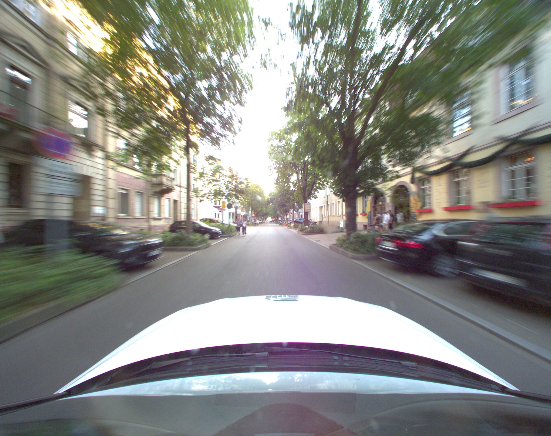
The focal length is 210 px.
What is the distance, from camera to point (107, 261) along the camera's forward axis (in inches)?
195

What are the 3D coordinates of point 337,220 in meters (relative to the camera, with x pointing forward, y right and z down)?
(29.62, 8.33, 0.50)

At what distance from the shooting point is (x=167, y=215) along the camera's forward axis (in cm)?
2061

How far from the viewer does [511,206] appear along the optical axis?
27.2 feet

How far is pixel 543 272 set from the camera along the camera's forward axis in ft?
9.38

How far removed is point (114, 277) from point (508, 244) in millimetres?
7656

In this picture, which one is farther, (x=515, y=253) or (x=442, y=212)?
(x=442, y=212)

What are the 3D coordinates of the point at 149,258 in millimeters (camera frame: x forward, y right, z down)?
(6612, -4152, 1332)

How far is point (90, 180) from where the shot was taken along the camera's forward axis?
11.6m

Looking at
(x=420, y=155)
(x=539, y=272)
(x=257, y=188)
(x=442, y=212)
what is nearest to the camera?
(x=539, y=272)

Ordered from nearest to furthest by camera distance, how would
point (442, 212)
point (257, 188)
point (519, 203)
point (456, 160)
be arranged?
point (519, 203) → point (456, 160) → point (442, 212) → point (257, 188)

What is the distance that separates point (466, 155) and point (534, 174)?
297 cm

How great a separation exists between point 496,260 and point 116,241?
334 inches

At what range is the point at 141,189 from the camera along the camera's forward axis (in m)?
16.2

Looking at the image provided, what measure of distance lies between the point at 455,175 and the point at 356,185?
6.10 meters

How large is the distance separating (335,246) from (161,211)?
53.6ft

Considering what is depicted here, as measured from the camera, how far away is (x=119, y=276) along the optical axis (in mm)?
5106

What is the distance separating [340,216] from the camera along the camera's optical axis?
93.4 ft

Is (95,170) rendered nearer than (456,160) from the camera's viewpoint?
No

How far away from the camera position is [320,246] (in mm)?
11713

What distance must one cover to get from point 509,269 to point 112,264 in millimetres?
7674

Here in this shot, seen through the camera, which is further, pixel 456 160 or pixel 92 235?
pixel 456 160

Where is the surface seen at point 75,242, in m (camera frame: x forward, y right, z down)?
(4.99, -4.94, 0.61)
